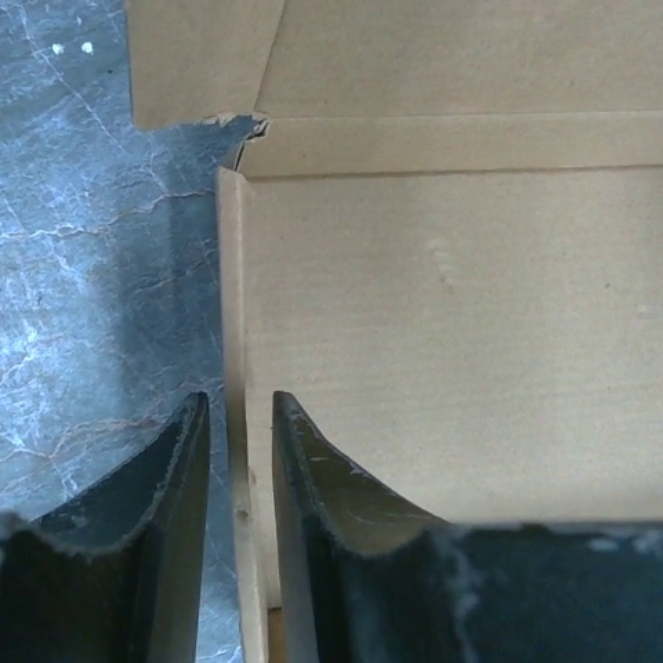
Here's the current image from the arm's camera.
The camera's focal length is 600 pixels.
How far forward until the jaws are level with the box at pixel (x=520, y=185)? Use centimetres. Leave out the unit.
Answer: 6.2
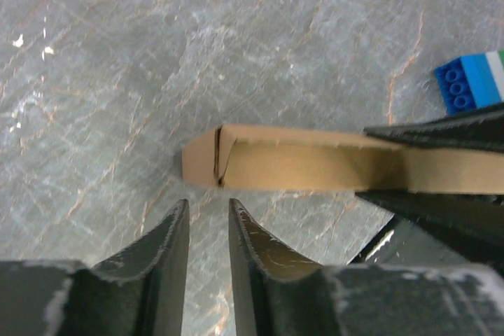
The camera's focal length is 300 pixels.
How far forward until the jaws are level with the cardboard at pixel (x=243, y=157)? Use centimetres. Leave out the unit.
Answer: 1.8
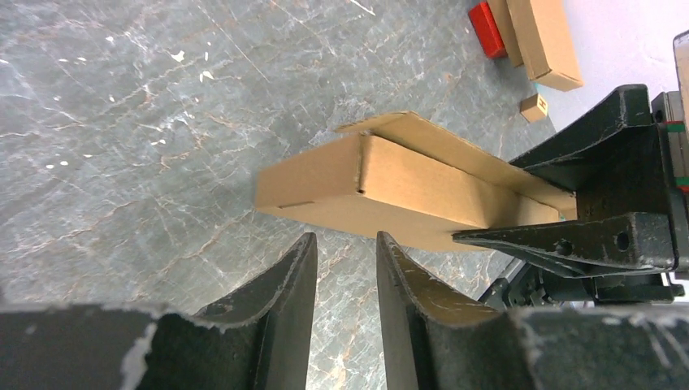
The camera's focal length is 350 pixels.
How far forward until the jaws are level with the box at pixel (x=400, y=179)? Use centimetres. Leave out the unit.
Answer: 3.8
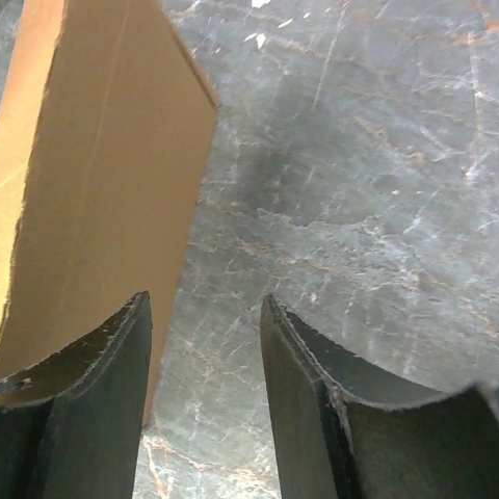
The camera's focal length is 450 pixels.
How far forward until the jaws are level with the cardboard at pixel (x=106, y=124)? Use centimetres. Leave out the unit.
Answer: 6.3
